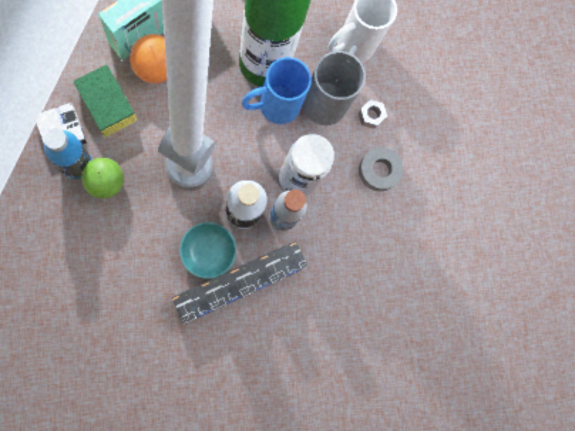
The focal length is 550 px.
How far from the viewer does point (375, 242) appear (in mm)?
922

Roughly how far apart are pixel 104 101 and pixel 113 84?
0.032m

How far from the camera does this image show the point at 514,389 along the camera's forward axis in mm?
907

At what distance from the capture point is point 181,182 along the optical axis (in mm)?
861

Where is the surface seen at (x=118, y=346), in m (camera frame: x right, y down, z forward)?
(-0.263, 0.204, 0.833)

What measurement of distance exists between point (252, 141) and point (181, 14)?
472mm

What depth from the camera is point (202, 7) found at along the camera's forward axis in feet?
1.495

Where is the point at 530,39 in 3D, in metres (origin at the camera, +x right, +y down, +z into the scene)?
(0.420, -0.307, 1.031)

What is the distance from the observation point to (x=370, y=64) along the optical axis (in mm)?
981

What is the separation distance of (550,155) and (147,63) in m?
0.689

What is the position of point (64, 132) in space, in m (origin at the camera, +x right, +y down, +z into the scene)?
(-0.324, -0.120, 0.780)

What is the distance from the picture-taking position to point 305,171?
0.789m

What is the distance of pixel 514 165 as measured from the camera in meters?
0.981

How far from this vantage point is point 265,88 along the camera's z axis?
853mm

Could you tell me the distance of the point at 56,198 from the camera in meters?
0.863
